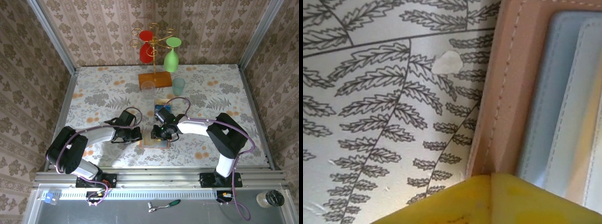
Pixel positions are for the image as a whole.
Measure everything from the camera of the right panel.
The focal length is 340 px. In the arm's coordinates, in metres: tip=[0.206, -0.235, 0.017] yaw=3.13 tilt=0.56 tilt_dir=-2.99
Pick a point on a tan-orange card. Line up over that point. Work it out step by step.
Tan-orange card: pixel (598, 84)
Spot straight below the gripper: (484, 183)
Offset right in the picture ≈ 0.036 m
Offset up in the picture ≈ 0.024 m
Picture right, in the arm's axes = (cos(yaw), sin(yaw)) = (cos(3.13), sin(3.13)) = (-1.000, 0.012)
Picture up, in the arm's axes = (-sin(yaw), cos(yaw)) = (-0.012, -1.000)
Move = offset right · picture right + offset up · picture up = 0.036 · (-1.000, 0.012) + 0.024 · (-0.012, -1.000) = (-0.036, -0.024) m
Goal = tip + move = (0.206, -0.235) + (-0.036, -0.024) = (0.170, -0.259) m
Distance to move = √((-0.036)² + (-0.024)²) = 0.043 m
Lined up to begin with (within 0.02 m)? 0.043 ≥ 0.02, so no
